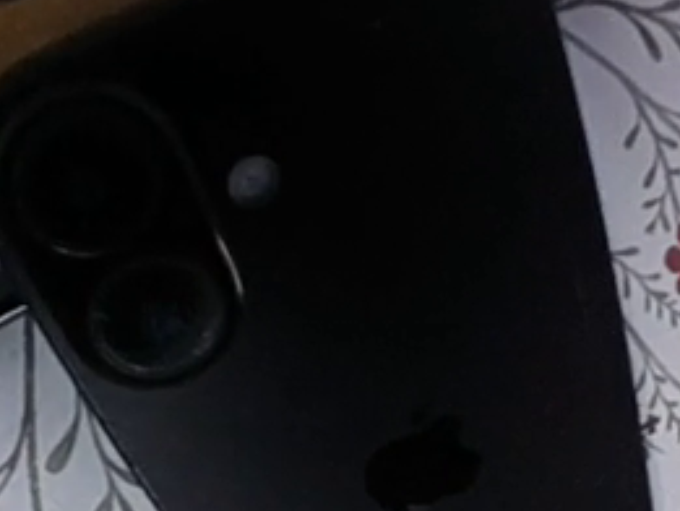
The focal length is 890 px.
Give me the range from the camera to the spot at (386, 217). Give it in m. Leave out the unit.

0.112

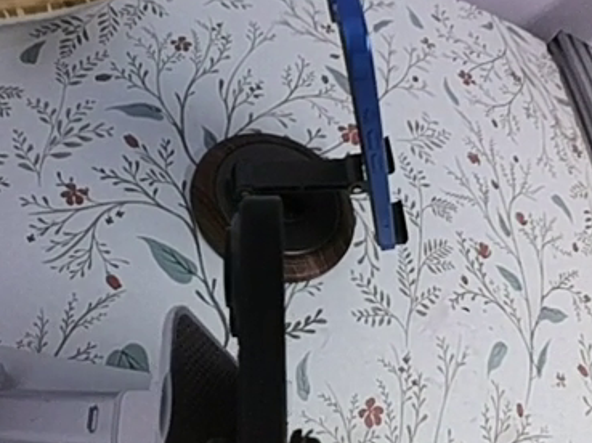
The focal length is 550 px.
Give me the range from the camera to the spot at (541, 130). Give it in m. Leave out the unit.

0.455

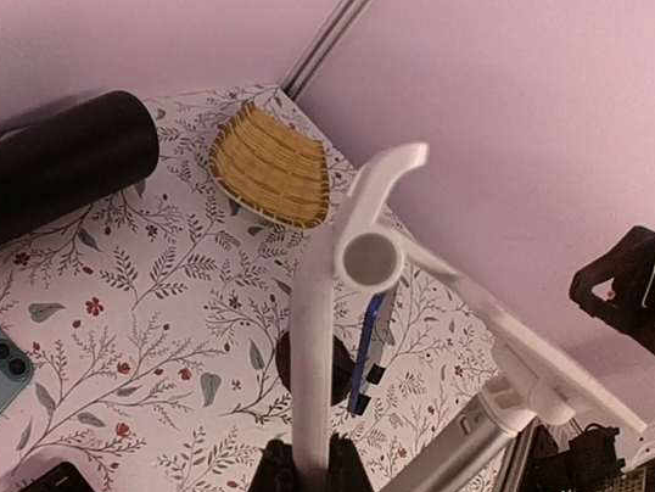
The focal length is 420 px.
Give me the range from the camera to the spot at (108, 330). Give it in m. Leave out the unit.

0.318

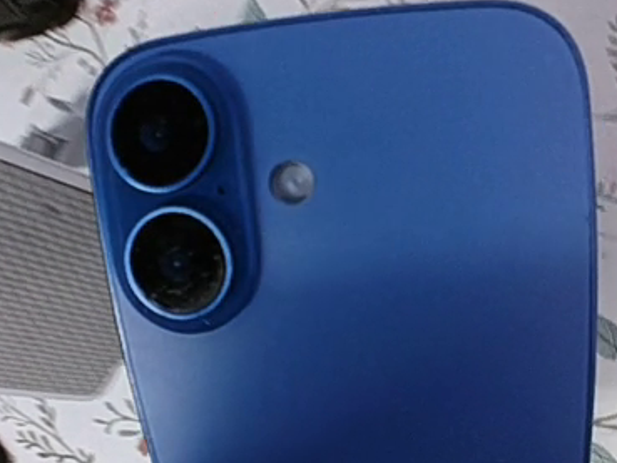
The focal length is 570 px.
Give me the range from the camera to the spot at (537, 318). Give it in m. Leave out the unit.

0.073

